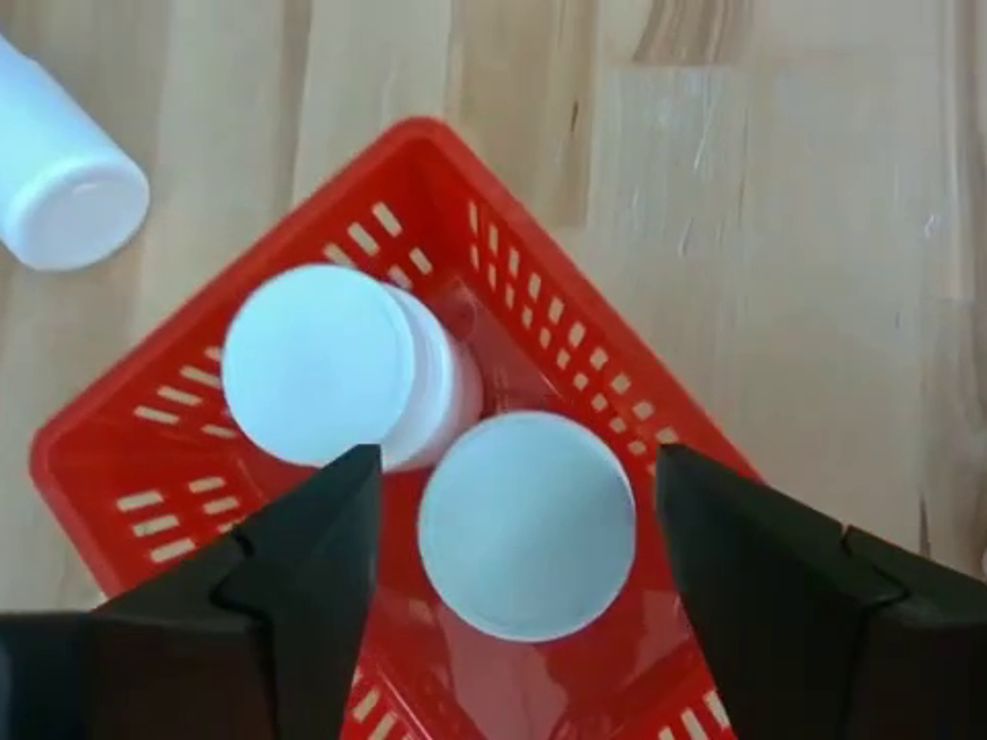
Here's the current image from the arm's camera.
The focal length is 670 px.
Input: From the camera's point of view, does the red basket at column 153, row 475 need to move closer or farther to get to the white cap at column 527, row 504?
A. closer
B. farther
Output: A
Input: Moving the red basket at column 153, row 475 toward the white cap at column 527, row 504: is that a move to the left or to the right in this view?
A. right
B. left
Output: A
Input: Is the white cap at column 527, row 504 narrow enough to go between the gripper's fingers at their full opening of 72 mm?
A. Yes
B. No
Output: A
